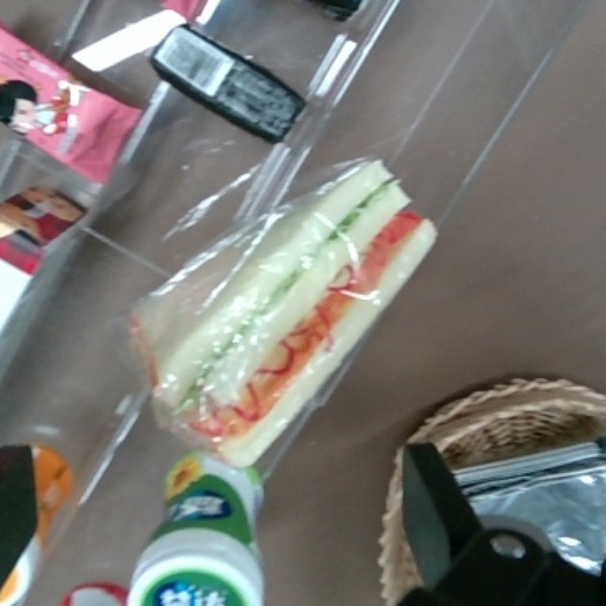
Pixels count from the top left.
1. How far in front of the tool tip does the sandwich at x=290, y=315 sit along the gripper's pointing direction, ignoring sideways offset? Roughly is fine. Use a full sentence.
Moving straight along its axis, the tool tip reaches the level of the sandwich at x=290, y=315 after 8 centimetres.
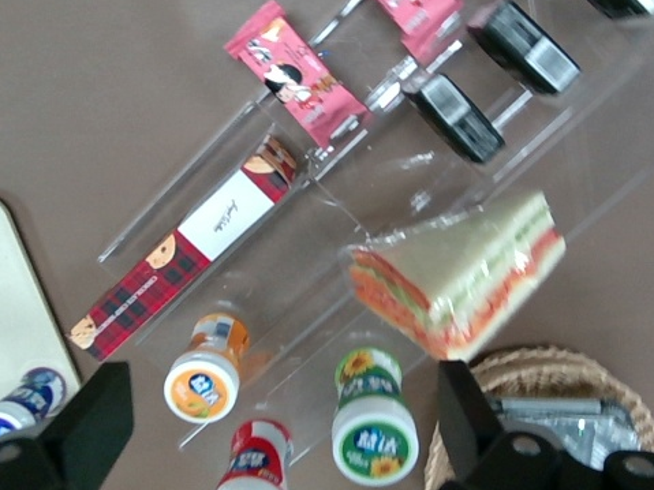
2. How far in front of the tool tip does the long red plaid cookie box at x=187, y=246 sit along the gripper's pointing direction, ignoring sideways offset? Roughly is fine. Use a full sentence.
Moving straight along its axis, the tool tip reaches the level of the long red plaid cookie box at x=187, y=246 after 28 centimetres.
